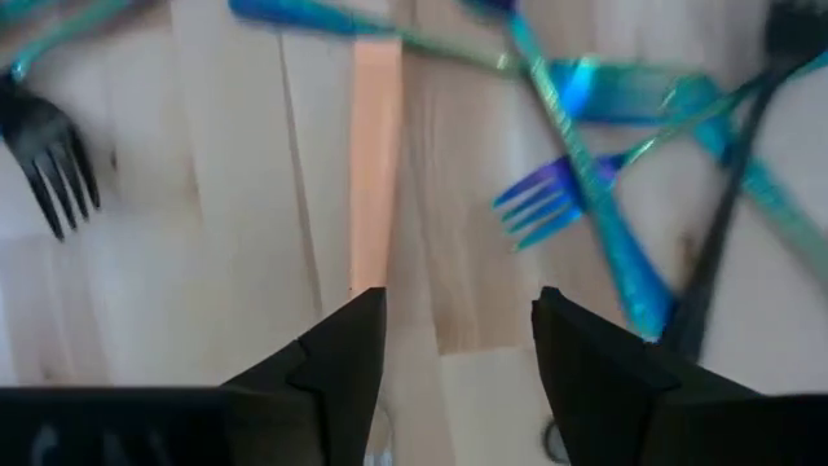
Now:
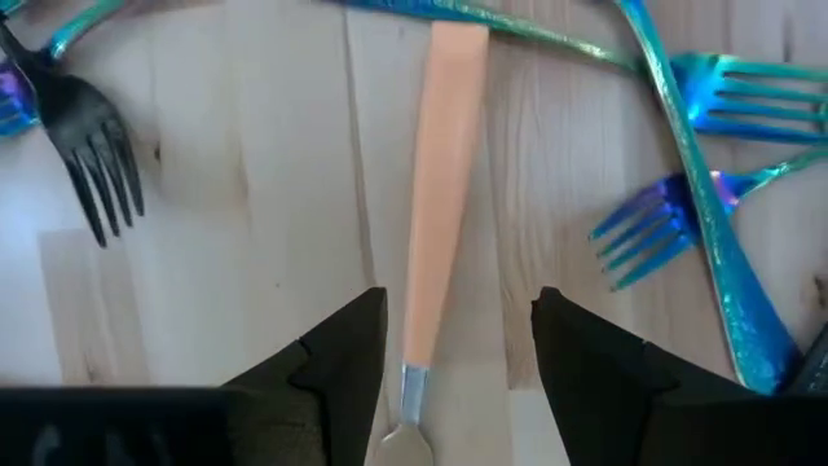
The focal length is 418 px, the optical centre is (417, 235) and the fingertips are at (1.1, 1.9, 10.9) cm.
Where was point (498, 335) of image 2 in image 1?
[427, 305]
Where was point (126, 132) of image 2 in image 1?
[83, 142]
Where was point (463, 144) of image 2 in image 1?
[390, 146]
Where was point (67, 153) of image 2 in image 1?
[27, 162]
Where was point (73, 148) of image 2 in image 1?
[32, 157]
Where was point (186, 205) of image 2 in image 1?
[140, 207]
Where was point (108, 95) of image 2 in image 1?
[64, 110]
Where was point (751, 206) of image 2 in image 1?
[626, 178]
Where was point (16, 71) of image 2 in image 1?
out of view
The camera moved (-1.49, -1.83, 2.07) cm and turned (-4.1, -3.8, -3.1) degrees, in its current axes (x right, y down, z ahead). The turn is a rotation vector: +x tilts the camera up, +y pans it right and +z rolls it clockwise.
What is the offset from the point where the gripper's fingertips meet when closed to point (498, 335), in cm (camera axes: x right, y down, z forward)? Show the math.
In image 1: (427, 305)
Lens distortion: small
Without the rotation = (427, 305) rotated by (4.1, 3.8, 3.1) degrees = (452, 276)
Shift in y = 276 - 335 = -59 px
Pixels from centre = 276 - 235 = 41 px
Depth = (focal length * move down - pixels from centre * move ahead) / shift = (418 * (-1.83) - 41 * 2.07) / (-59) = (-764.94 - 84.87) / (-59) = -849.81 / (-59) = 14.4 cm
Right of the camera = (x - centre x) * depth / focal length = (498 - 417) * 14.4 / 418 = 2.8 cm
Down from the camera = (y - centre y) * depth / focal length = (335 - 235) * 14.4 / 418 = 3.4 cm
From the fingertips = (right, down, depth) - fingertips = (2.8, 3.4, 14.4) - (1.1, 1.9, 10.9) = (1.7, 1.5, 3.5) cm
If I closed now, would that point be between the fingertips? no
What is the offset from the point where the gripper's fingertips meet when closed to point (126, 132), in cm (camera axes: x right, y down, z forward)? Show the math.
In image 1: (83, 142)
Lens distortion: small
Without the rotation = (83, 142) rotated by (4.1, 3.8, 3.1) degrees = (126, 99)
Shift in y = 99 - 132 = -33 px
Pixels from centre = 99 - 235 = -136 px
Depth = (focal length * move down - pixels from centre * move ahead) / shift = (418 * (-1.83) - (-136) * 2.07) / (-33) = (-764.94 - (-281.52)) / (-33) = -483.42 / (-33) = 14.6 cm
Right of the camera = (x - centre x) * depth / focal length = (126 - 417) * 14.6 / 418 = -10.2 cm
Down from the camera = (y - centre y) * depth / focal length = (132 - 235) * 14.6 / 418 = -3.6 cm
From the fingertips = (right, down, depth) - fingertips = (-10.2, -3.6, 14.6) - (1.1, 1.9, 10.9) = (-11.3, -5.5, 3.7) cm
If I closed now, would that point be between the fingertips? no
